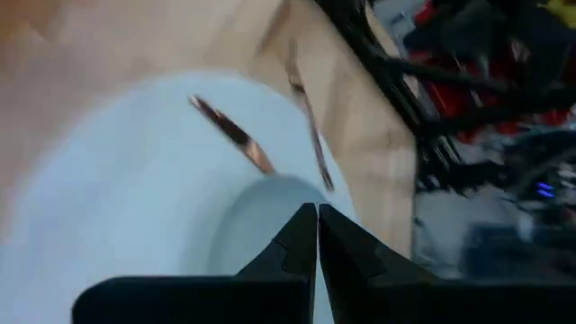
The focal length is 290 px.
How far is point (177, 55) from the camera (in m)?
0.266
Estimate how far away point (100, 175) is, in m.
0.204
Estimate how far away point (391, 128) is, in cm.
58.2
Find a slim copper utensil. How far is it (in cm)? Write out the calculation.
Pixel: (240, 139)
Opposite edges: (195, 95), (274, 171)
Span in the image = √((274 − 195)² + (171 − 95)²) = 110 px
True span ≈ 11.3 cm
Depth = focal length × true span ÷ span in the image = 290 × 11.3 ÷ 110 = 29.8 cm
